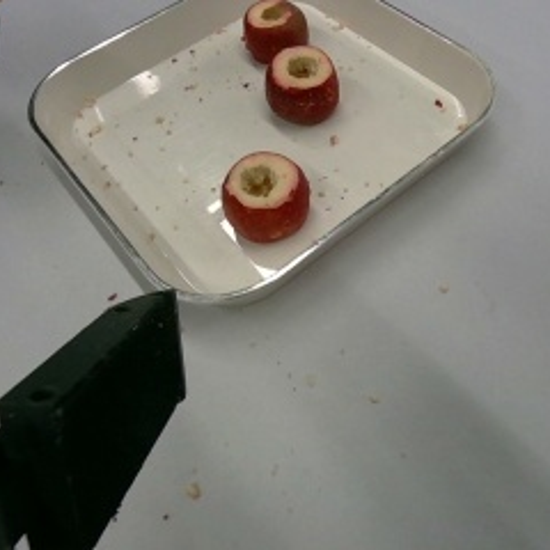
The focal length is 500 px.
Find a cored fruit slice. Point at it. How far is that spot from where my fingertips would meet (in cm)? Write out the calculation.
Where the fingertips would meet: pixel (386, 303), depth ≈ 11.2 cm
Cored fruit slice: pixel (264, 191), depth ≈ 17.5 cm
Forward = object depth - fingertip depth = 17.5 - 11.2 = 6.3 cm
Right of the fingertips ≈ -3.8 cm
Down from the fingertips ≈ -3.6 cm
Total distance = √(forward² + right² + down²) = √(6.3² + (-3.8)² + (-3.6)²) = 8.2 cm
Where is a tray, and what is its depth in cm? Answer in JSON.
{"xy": [150, 113], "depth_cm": 21.8}
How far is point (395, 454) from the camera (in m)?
0.143
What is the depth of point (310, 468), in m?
0.143
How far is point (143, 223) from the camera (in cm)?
18.8
